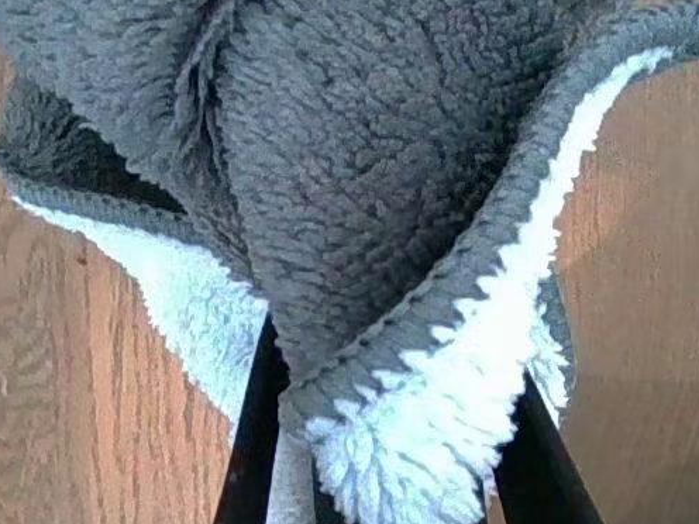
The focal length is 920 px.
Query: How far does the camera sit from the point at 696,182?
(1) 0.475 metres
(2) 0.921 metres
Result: 1
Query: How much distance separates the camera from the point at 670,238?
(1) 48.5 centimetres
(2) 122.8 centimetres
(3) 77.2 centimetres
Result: 1
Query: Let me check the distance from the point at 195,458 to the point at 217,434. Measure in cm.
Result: 2.1 centimetres.
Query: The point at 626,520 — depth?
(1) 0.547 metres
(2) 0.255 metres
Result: 1
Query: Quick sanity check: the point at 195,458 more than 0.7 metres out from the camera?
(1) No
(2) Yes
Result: 1
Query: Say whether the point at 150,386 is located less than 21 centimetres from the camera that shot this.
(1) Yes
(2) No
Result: 2
